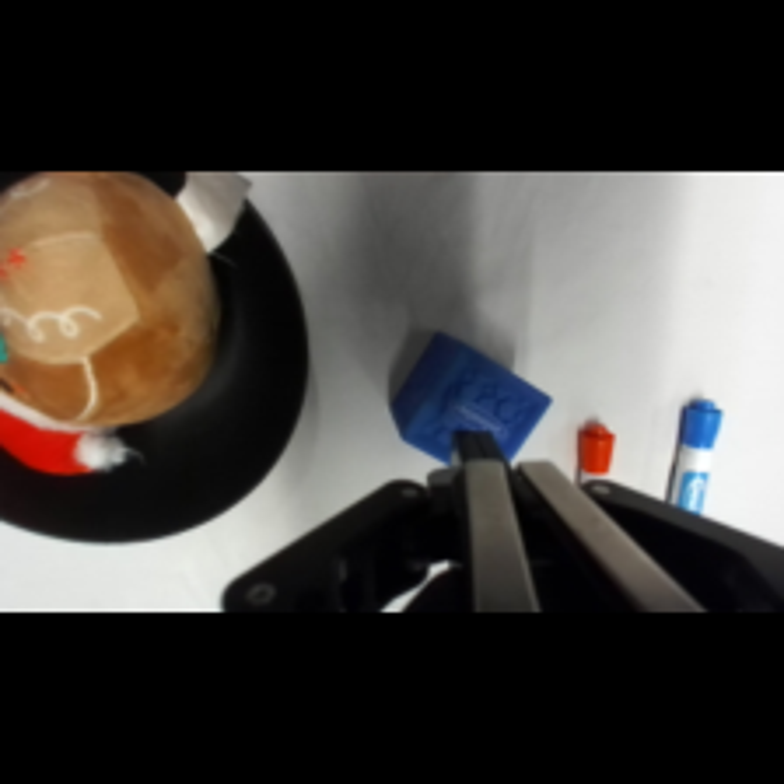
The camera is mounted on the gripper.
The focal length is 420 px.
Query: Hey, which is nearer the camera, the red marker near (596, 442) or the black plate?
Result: the black plate
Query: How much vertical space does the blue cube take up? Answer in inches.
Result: ~2.0 in
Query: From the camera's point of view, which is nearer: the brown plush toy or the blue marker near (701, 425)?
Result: the brown plush toy
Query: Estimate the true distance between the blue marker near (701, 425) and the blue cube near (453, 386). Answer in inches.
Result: ~7.1 in
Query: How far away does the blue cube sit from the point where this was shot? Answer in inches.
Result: ~8.1 in
